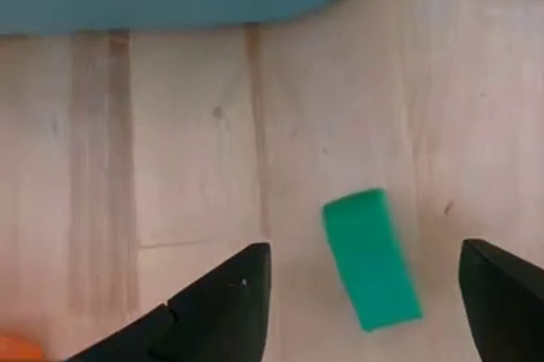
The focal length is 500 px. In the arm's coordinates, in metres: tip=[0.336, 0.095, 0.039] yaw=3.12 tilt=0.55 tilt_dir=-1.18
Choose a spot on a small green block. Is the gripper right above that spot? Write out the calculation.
Small green block: pixel (372, 261)
Going straight down, the gripper lands at: (376, 257)
Gap right in the image ≈ -0.002 m
Gap up in the image ≈ -0.001 m
Image right, in the arm's axes = (cos(yaw), sin(yaw)) = (cos(3.12), sin(3.12)) = (-1.000, 0.022)
Image up, in the arm's axes = (-sin(yaw), cos(yaw)) = (-0.022, -1.000)
Move = gap right × image right + gap up × image up = -0.002 × (-1.000, 0.022) + (-0.001) × (-0.022, -1.000) = (0.002, 0.001) m
Goal = tip + move = (0.336, 0.095) + (0.002, 0.001) = (0.338, 0.096) m
Distance to move = √(0.002² + 0.001²) = 0.002 m
Lined up (within 0.02 m)? 0.002 < 0.02, so yes
